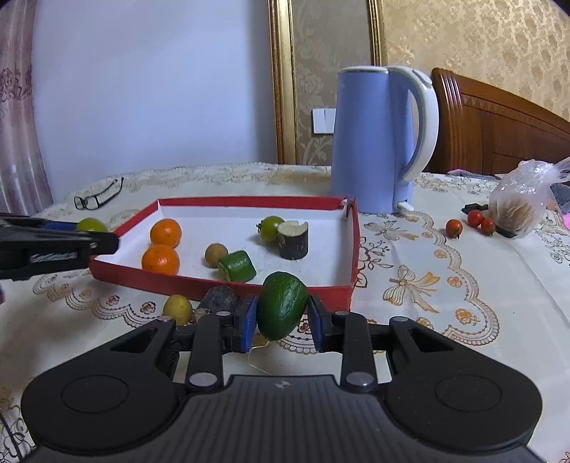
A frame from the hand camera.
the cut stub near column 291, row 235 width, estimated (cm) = 3.4
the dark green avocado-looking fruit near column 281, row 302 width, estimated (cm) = 2.4
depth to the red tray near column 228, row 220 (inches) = 15.5
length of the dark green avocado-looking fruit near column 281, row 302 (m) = 0.037
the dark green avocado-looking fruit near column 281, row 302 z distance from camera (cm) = 13.2
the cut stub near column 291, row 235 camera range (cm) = 28.4
